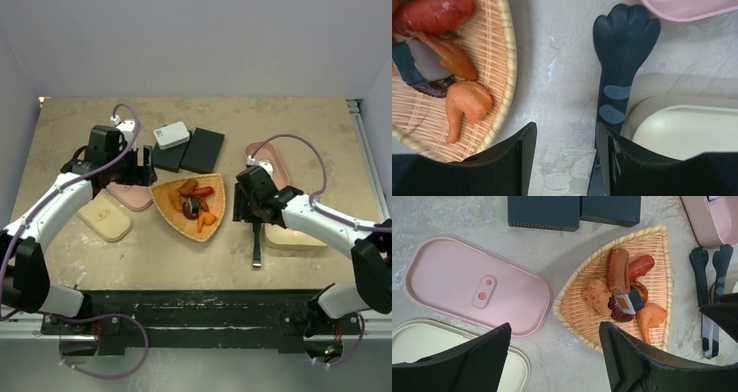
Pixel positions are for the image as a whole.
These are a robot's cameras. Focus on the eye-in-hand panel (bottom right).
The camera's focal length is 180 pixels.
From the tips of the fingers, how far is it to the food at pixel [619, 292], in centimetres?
approx. 12.3 cm
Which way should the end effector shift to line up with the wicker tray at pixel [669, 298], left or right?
right
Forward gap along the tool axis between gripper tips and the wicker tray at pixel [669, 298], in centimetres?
approx. 12.1 cm
